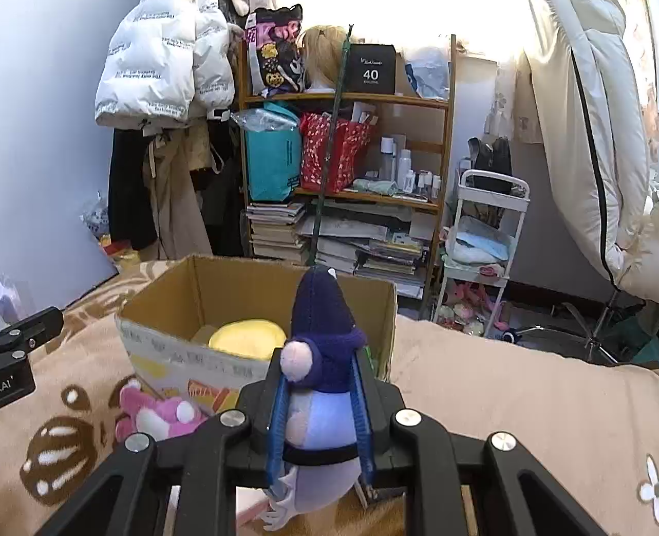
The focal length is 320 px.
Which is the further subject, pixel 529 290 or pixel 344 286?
pixel 529 290

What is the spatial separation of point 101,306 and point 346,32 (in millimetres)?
985

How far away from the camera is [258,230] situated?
1.124 meters

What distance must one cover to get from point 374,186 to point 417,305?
0.447 m

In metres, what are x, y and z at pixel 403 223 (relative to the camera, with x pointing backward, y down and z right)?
(-1.075, -0.155, 0.258)

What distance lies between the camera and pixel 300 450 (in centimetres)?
8.5

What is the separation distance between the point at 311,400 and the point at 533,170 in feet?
4.038

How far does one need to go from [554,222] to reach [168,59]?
1439 millimetres

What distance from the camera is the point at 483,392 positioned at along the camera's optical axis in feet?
1.058

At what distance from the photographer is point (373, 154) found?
1059mm

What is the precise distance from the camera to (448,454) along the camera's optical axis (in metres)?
0.059

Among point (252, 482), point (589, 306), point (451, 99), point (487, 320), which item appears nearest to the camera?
point (252, 482)

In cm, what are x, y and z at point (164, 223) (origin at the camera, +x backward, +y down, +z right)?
(-106.8, -17.2, -61.8)

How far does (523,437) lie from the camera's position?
0.258 meters

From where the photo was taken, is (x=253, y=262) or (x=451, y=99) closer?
(x=253, y=262)

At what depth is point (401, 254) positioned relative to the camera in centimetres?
105.2

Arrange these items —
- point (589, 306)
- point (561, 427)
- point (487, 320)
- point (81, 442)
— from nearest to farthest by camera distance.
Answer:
point (81, 442)
point (561, 427)
point (487, 320)
point (589, 306)

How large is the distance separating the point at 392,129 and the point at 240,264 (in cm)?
96.4

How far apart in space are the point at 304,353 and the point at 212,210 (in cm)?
121.9

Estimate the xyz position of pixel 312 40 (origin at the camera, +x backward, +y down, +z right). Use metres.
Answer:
(-0.838, -0.739, -0.050)

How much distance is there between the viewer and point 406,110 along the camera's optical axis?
41.74 inches

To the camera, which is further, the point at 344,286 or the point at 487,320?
the point at 487,320

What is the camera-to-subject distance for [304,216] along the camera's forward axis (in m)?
1.117
